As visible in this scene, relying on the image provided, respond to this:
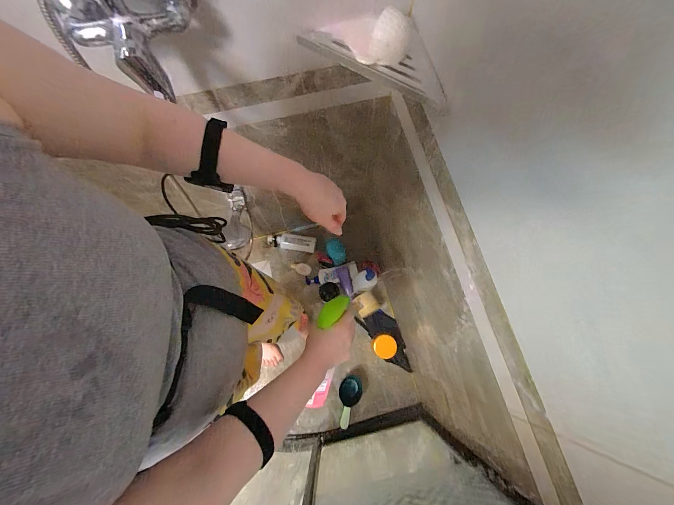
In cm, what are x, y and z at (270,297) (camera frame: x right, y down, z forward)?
(-16.0, 10.7, 70.2)

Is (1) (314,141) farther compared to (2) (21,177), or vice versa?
(1) (314,141)

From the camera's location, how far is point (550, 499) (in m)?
0.52

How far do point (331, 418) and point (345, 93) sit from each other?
4.071 feet

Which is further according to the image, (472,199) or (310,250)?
(310,250)

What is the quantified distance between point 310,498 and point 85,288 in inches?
35.91

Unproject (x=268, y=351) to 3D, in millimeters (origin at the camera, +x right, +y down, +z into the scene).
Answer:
(-317, 460, 1363)

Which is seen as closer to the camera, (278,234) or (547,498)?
(547,498)

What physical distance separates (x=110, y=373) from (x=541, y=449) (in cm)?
65.3

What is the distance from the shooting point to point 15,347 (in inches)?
6.68

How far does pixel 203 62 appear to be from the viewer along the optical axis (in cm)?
57.8

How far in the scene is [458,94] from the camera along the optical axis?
0.49 meters

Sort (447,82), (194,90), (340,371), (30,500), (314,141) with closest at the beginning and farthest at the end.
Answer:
(30,500) → (447,82) → (194,90) → (314,141) → (340,371)

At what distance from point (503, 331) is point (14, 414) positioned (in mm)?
614

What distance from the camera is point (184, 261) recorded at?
16.42 inches

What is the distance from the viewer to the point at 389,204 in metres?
1.13

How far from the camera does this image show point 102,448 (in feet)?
0.68

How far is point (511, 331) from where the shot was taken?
512mm

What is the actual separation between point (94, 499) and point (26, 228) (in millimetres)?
188

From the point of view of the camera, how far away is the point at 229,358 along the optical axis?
432 mm

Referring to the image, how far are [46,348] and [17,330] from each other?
0.064 feet

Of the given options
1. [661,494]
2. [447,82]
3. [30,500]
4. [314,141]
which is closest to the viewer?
[30,500]

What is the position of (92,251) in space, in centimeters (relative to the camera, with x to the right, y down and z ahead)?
(-17.3, -0.1, 20.7)
